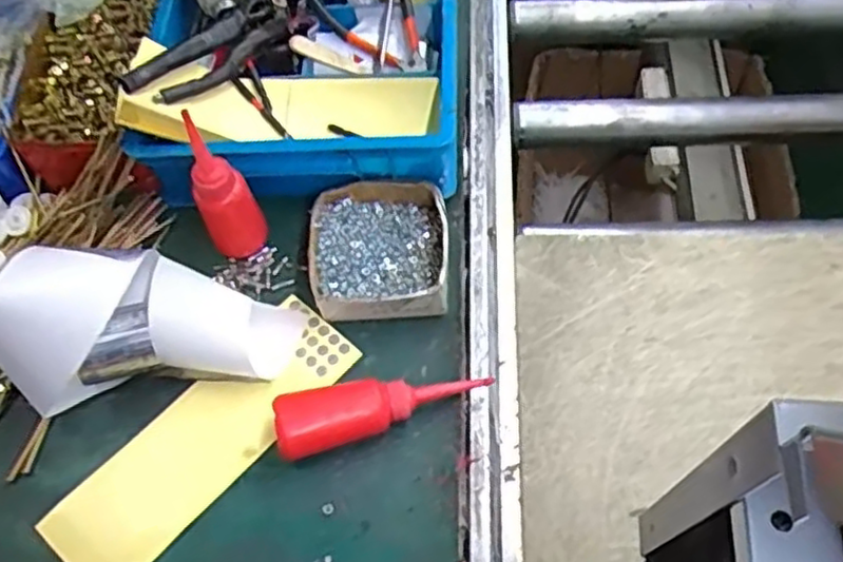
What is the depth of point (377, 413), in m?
0.55
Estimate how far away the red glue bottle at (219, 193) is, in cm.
60.7
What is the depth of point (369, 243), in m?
0.61
